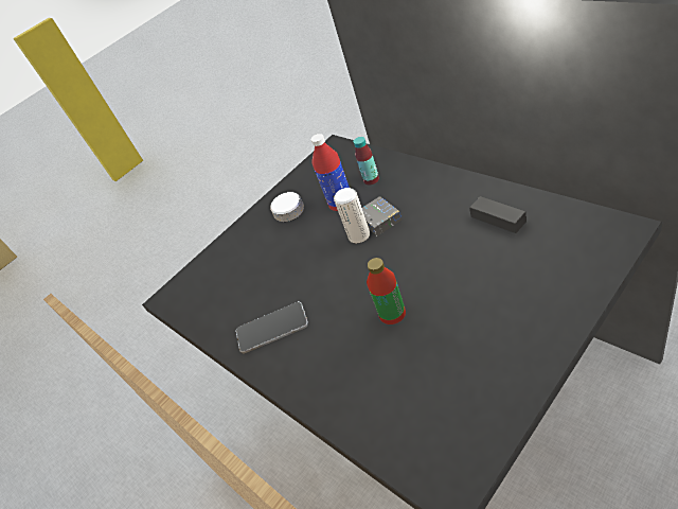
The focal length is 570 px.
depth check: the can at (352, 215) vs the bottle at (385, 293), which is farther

the can

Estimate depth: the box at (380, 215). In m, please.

around 1.36 meters

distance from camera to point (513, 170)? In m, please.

around 1.54 meters

